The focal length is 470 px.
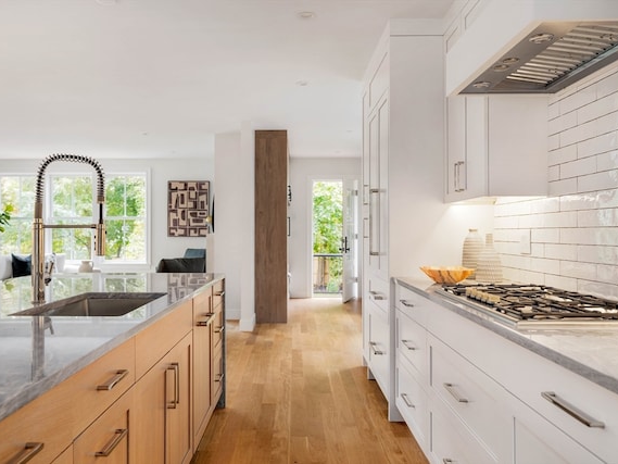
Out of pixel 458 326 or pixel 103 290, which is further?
pixel 103 290

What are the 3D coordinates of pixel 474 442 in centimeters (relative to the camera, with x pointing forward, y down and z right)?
(156, 69, 54)

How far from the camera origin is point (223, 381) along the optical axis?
3.06 m

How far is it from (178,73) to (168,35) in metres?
0.78

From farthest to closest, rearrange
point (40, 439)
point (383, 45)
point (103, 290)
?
point (383, 45), point (103, 290), point (40, 439)

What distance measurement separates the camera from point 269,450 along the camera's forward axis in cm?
249

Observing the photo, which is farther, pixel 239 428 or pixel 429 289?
pixel 239 428

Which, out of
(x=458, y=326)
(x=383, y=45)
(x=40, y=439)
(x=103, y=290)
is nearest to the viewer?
(x=40, y=439)

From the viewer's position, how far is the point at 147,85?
166 inches

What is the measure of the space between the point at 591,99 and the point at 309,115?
3.66m

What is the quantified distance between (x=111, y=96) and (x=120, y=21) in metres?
1.80

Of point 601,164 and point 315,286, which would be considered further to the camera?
point 315,286

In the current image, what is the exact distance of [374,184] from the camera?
3.41m

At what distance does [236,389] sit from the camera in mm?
3437

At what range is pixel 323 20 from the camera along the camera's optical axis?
115 inches

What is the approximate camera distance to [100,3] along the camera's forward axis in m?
2.68

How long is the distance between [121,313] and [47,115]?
430 cm

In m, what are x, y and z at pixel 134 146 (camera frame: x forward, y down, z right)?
(7.40, -1.35, -2.75)

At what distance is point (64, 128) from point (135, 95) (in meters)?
2.12

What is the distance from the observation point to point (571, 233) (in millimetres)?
2046

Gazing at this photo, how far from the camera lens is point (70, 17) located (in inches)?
113

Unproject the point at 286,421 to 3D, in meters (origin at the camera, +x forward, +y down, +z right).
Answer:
(2.88, 1.15, -0.14)

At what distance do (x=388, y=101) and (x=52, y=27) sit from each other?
85.9 inches
